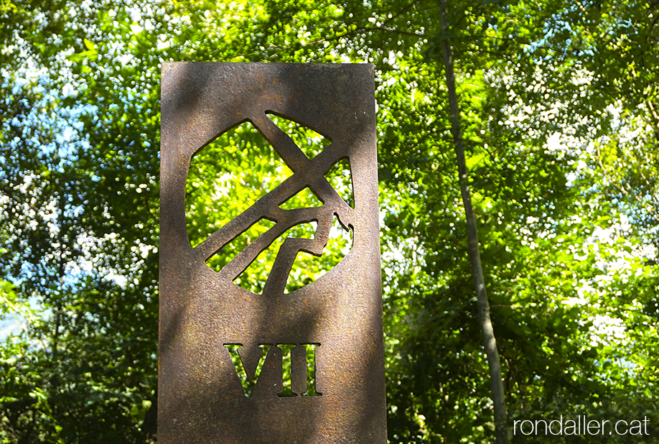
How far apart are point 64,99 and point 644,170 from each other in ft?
22.7

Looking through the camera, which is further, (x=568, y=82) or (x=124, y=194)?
(x=124, y=194)

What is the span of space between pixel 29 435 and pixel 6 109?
3.70 m

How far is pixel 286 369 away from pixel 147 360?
1.48 m

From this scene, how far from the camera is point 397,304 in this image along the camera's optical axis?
671cm

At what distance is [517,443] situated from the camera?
17.0ft

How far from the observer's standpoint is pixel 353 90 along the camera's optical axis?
3.38m

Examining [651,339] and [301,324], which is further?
[651,339]

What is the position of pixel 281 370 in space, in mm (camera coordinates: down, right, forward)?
(692, -226, 3035)

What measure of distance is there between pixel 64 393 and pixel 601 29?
6332 mm

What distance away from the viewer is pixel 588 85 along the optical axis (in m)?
5.29

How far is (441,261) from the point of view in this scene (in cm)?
611

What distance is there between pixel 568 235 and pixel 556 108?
1.44 m

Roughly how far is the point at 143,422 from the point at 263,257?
2221 mm

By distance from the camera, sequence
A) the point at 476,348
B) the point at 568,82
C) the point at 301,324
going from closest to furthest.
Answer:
1. the point at 301,324
2. the point at 568,82
3. the point at 476,348

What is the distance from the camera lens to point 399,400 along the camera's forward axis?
21.4ft

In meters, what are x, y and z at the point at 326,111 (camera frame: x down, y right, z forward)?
(-0.57, -0.02, 3.34)

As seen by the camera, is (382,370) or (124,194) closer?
(382,370)

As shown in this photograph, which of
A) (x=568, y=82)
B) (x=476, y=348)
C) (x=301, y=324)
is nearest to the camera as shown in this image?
(x=301, y=324)

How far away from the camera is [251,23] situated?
21.7 ft

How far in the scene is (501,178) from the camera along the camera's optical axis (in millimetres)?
5664

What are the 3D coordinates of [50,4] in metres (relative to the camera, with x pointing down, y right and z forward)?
(-2.52, -3.23, 7.54)

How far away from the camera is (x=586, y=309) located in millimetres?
6016
